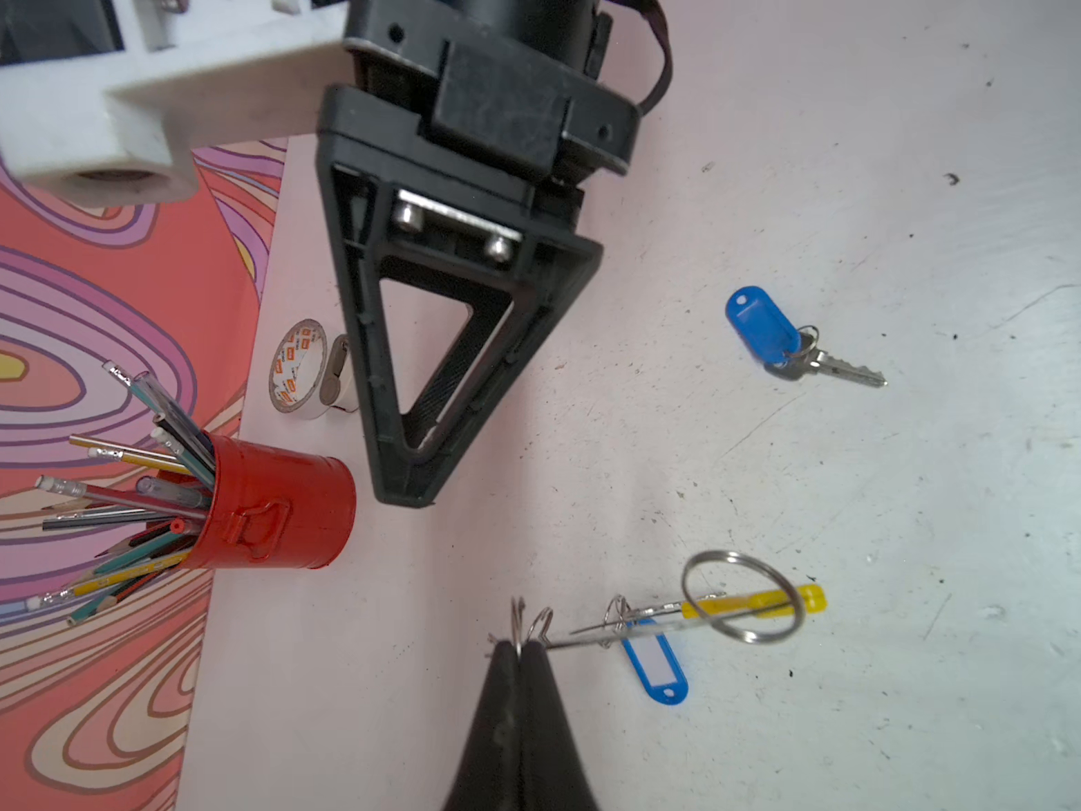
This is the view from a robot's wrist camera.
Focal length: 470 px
Which horizontal direction does the red pencil tin at [285, 496] take toward the blue tag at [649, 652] in this image, right or left? Answer in JSON.
Answer:
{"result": "right"}
Does the red pencil tin at [285, 496] measure more than 16 centimetres in width? Answer in JSON.
Answer:
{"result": false}
As seen in the frame, should the red pencil tin at [285, 496] be carried up or down to reach the blue tag? Answer in JSON.
Answer:
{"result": "down"}
